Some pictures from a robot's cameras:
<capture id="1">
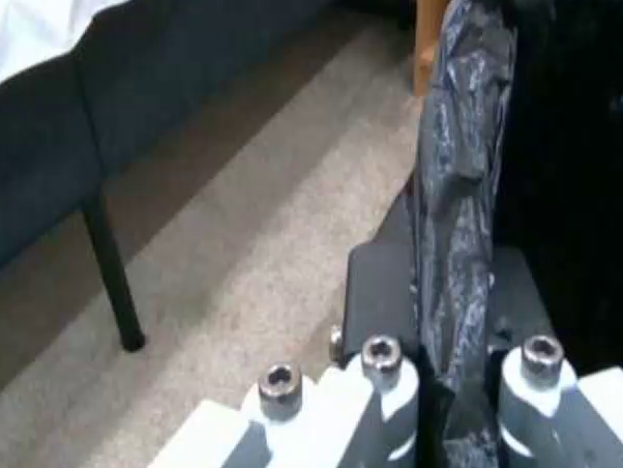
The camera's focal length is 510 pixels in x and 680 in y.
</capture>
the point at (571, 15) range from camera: 134 millimetres
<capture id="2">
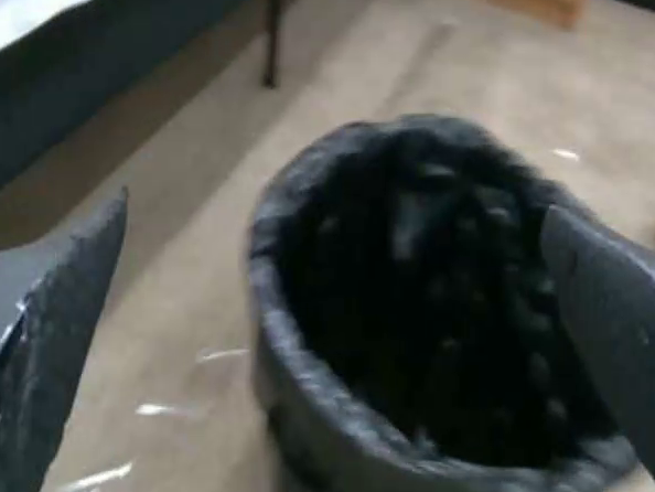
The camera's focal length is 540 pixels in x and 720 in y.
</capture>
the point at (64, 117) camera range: 487 millimetres
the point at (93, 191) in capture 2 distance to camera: 756 millimetres
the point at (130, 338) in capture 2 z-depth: 621 millimetres
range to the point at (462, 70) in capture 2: 1178 millimetres
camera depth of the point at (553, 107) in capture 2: 1140 millimetres
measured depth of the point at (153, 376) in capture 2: 596 millimetres
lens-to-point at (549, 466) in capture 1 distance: 82 millimetres
